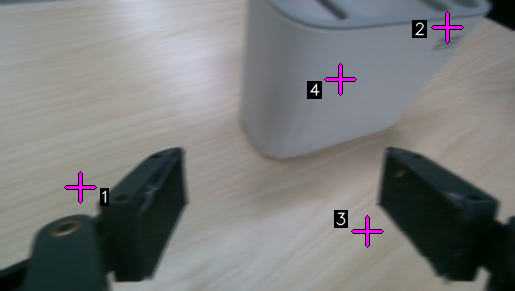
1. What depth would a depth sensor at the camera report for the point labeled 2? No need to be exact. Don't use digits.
fifteen centimetres
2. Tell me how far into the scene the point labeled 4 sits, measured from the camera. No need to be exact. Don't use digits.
fifteen centimetres
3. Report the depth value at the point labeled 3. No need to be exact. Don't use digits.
eighteen centimetres
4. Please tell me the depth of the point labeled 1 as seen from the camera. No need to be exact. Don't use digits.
seventeen centimetres
